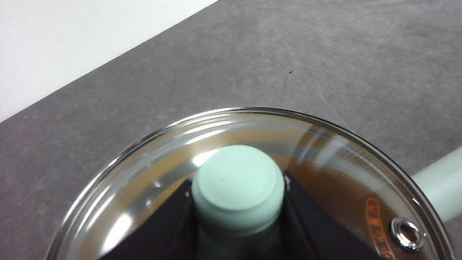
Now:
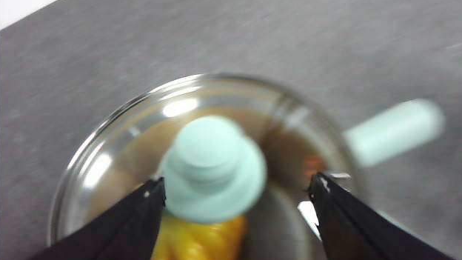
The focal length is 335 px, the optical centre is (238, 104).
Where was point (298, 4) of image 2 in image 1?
[322, 58]
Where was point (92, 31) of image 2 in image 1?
[117, 100]
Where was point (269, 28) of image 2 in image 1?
[296, 83]
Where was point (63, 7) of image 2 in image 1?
[90, 80]
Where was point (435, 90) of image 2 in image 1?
out of view
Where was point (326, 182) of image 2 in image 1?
on the gripper
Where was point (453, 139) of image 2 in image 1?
out of view
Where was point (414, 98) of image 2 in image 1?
out of view
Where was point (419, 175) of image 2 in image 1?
out of view
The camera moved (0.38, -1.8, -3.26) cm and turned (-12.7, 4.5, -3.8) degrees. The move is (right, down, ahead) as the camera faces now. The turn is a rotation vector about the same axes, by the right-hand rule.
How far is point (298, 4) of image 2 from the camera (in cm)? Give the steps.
Same point in image 1: (322, 58)
Lens distortion: small
Without the rotation = (322, 58) rotated by (12.7, -4.5, 3.8) degrees = (304, -15)
Parallax in y = -15 − 4 = -19 px
Pixels from centre = -15 − 104 = -119 px
Depth = (focal length × move down − pixels from centre × move ahead) ÷ parallax = (335 × (-1.8) − (-119) × (-3.26)) ÷ (-19) = (-603 − 387.94) ÷ (-19) = -990.94 ÷ (-19) = 52.2 cm
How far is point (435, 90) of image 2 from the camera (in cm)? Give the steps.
Same point in image 1: out of view, so can't triangulate
Depth by eye ≈ 40.4 cm
